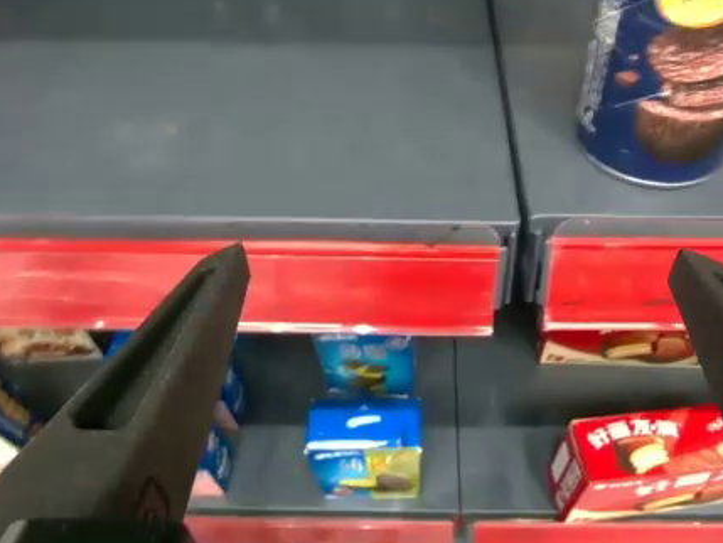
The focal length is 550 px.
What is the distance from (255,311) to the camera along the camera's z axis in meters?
0.235

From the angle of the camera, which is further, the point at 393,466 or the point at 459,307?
the point at 393,466

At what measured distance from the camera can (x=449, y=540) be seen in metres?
0.540

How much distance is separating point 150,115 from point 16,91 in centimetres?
7.9

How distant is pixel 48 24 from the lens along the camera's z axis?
1.137 ft

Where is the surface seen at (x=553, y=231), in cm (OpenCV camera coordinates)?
(7.6, -1.5, 21.0)

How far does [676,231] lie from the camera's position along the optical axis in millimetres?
202

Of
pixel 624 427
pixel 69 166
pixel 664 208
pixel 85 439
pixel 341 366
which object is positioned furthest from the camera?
pixel 341 366

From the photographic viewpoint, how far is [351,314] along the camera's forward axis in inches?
9.10

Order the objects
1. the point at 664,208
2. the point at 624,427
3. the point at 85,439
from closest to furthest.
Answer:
the point at 85,439
the point at 664,208
the point at 624,427

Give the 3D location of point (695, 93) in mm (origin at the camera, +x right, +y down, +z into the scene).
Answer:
(117, -63, 183)

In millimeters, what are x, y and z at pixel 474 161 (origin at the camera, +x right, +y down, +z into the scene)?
(49, -48, 236)

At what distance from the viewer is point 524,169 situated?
0.749 feet

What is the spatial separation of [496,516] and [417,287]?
1.284ft

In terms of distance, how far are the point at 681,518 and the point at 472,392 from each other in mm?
233

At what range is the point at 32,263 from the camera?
0.235 meters

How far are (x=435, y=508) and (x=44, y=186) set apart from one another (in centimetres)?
43.6

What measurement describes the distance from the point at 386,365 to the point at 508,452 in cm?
15.7

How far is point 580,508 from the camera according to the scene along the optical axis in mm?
467

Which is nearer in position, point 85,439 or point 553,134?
point 85,439

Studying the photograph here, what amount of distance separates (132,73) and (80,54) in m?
0.040

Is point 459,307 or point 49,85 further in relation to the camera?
point 49,85

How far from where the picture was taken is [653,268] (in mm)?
204
